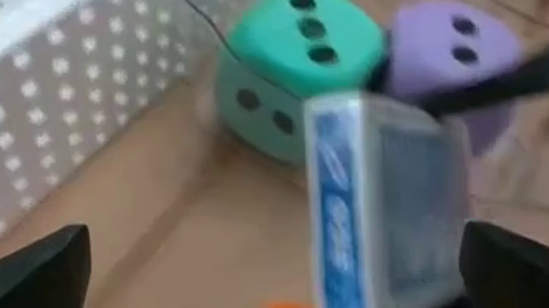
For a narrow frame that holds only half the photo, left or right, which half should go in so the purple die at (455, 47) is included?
Right.

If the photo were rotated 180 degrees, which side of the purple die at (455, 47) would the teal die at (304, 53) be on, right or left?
Right.

